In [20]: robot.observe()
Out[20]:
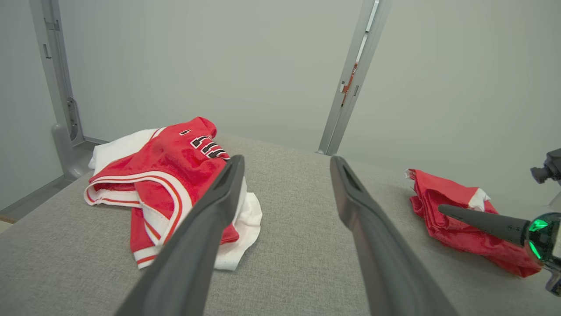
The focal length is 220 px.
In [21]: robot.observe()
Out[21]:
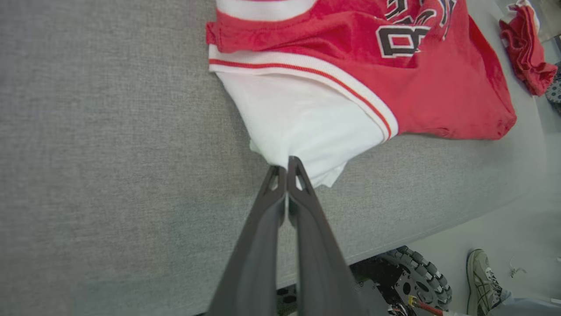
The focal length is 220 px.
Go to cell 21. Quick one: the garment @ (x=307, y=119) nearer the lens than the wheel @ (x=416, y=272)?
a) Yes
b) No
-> a
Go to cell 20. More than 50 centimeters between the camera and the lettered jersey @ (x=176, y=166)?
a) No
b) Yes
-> a
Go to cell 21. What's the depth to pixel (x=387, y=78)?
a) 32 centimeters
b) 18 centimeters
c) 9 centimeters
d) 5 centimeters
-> b
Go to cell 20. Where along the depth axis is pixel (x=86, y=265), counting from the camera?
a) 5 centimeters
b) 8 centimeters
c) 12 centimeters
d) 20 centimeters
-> d
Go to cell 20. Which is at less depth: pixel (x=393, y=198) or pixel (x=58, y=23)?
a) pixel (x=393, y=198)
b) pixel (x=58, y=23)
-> a
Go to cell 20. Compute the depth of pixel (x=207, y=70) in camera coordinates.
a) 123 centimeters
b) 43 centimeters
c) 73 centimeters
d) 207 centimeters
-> c
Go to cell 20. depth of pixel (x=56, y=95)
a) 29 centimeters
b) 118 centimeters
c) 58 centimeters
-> c
